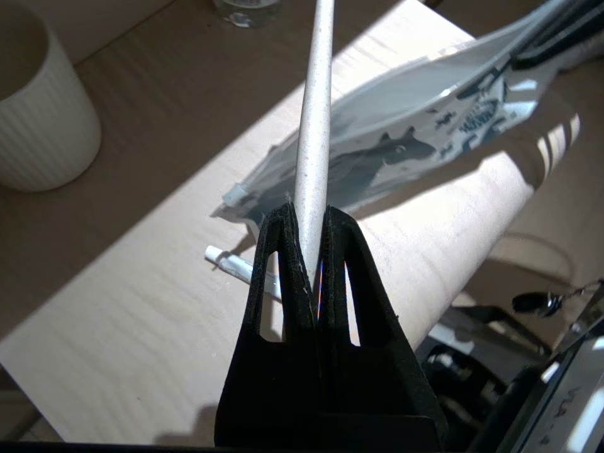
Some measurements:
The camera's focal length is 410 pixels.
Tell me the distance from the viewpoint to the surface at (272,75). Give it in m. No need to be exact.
I'd estimate 0.36 metres.

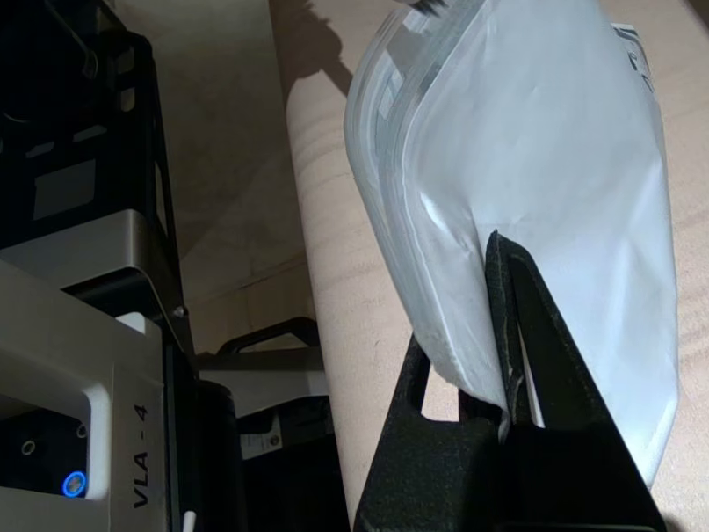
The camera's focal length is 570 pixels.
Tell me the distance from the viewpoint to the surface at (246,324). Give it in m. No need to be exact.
I'd estimate 1.22 metres.

